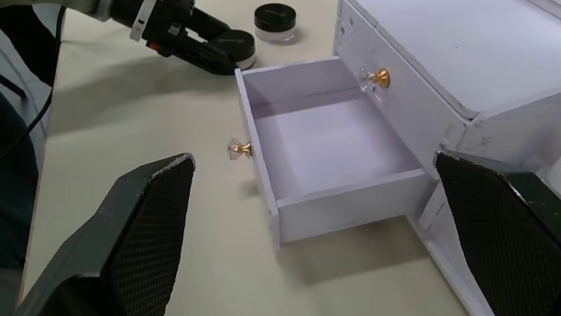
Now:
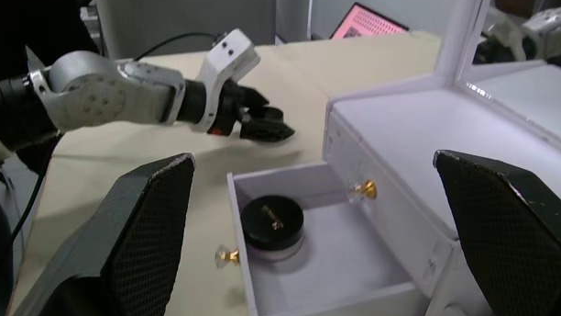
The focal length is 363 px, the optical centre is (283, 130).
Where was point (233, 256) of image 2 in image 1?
[245, 149]
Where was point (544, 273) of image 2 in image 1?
on the gripper
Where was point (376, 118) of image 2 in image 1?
[393, 5]
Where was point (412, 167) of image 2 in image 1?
[430, 52]
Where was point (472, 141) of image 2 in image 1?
[495, 27]
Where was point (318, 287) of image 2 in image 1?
[327, 176]
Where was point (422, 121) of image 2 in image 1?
[442, 8]
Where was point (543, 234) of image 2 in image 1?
on the gripper
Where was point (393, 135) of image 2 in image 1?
[411, 21]
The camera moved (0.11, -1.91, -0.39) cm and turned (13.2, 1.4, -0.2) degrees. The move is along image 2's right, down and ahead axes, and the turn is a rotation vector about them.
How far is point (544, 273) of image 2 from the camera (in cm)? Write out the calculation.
Match in image 1: it moves with the camera, so can't triangulate
Depth by eye ≈ 6.3 cm
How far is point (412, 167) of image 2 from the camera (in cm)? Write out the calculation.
Match in image 1: (430, 52)
Lens distortion: small
Corrected for the turn = (430, 52) rotated by (-13.2, -1.4, 0.2) degrees = (417, 138)
Parallax in y = 138 - 167 = -29 px
Pixels from centre = 138 - 130 = 8 px
Depth = (focal length * move down - pixels from centre * move ahead) / parallax = (363 * (-1.91) - 8 * (-0.39)) / (-29) = (-693.33 - (-3.12)) / (-29) = -690.21 / (-29) = 23.8 cm
